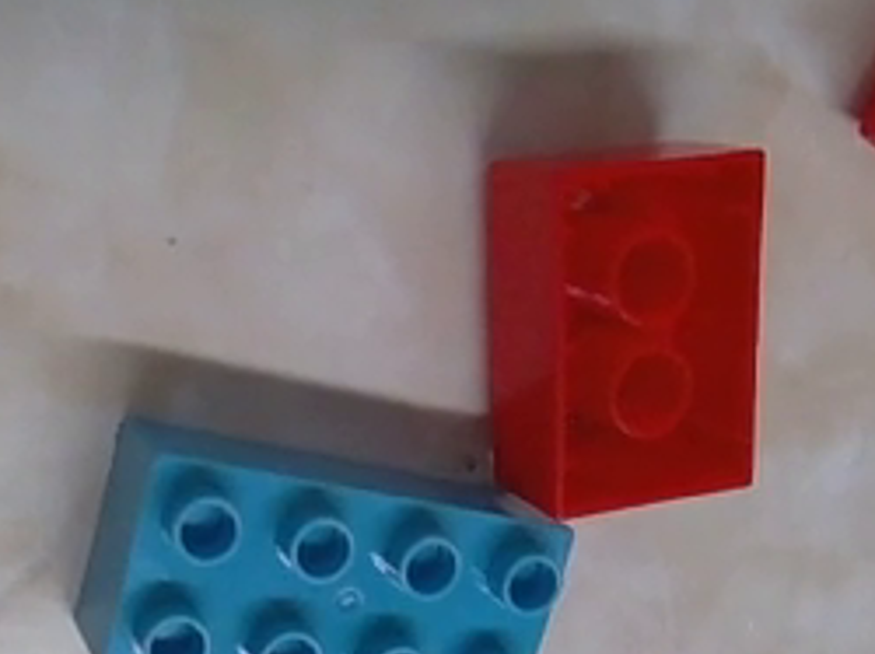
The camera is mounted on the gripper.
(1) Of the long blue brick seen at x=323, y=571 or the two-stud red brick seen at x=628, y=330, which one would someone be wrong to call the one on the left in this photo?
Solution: the two-stud red brick
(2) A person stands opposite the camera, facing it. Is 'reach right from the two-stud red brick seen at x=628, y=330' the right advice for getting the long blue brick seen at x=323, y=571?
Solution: yes
